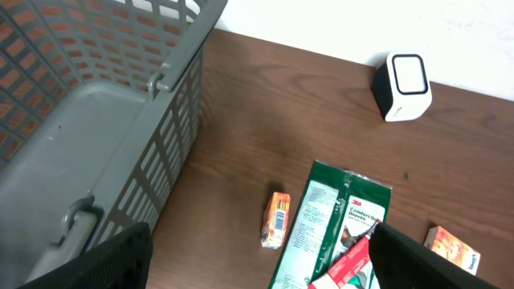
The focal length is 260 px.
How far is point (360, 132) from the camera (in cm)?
52.7
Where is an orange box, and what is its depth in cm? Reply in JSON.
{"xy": [277, 209], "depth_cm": 38.2}
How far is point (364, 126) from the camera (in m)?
0.535
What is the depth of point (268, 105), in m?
0.529
